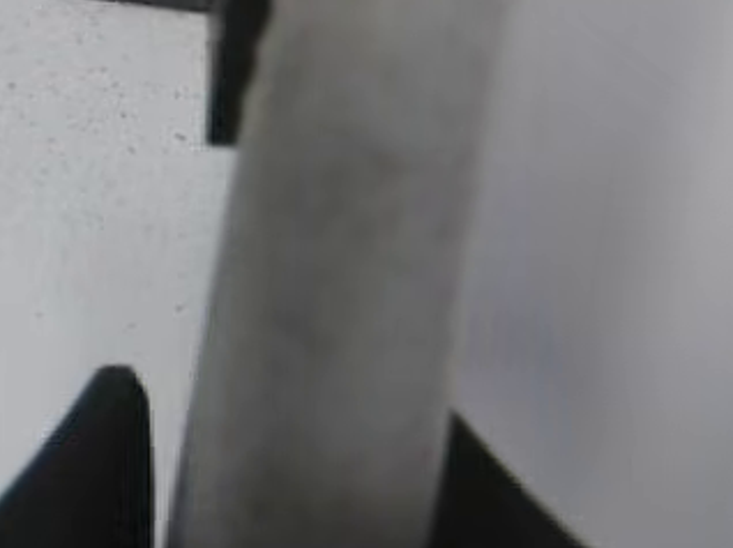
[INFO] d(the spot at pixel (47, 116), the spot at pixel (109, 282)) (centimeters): 3
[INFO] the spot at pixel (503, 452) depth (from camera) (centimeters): 24
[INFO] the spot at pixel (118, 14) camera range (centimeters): 20
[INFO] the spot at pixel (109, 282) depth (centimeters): 22
